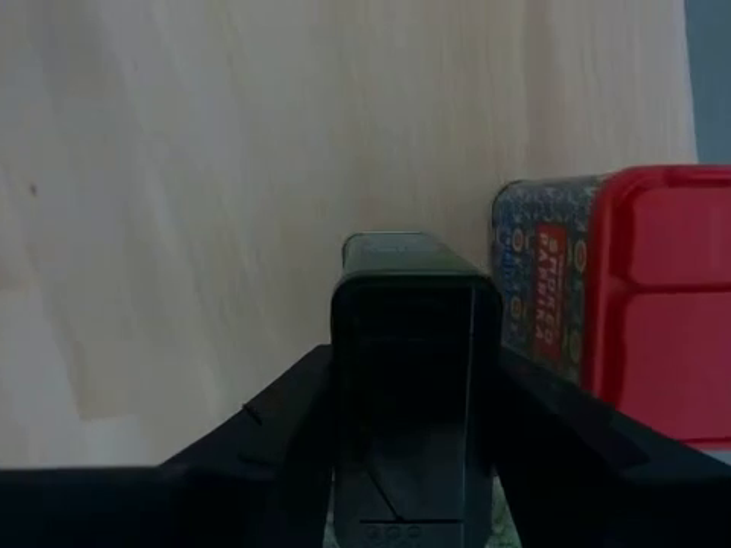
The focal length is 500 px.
[request] which is deeper the point at (x=715, y=58) or the red tin at (x=664, y=297)
[reply] The point at (x=715, y=58)
[request] which is deeper the point at (x=37, y=411) or the point at (x=512, y=136)
[reply] The point at (x=37, y=411)
[request] which is deeper the point at (x=446, y=28) or the point at (x=715, y=110)
[reply] The point at (x=715, y=110)
[request] What's the camera's distance to the point at (x=346, y=426)?
[reply] 9.3 cm
